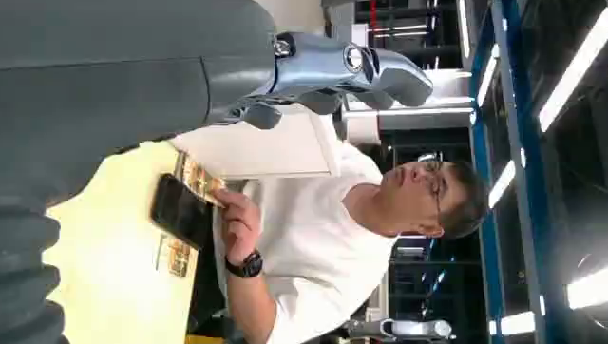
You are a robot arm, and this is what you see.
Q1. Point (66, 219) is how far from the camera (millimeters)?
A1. 454 mm

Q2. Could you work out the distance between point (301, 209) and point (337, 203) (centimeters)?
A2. 7.8 cm

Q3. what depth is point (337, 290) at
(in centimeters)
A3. 83.3 cm

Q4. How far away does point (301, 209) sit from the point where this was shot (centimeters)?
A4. 87.8 cm

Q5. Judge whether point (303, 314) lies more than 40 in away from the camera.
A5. Nope

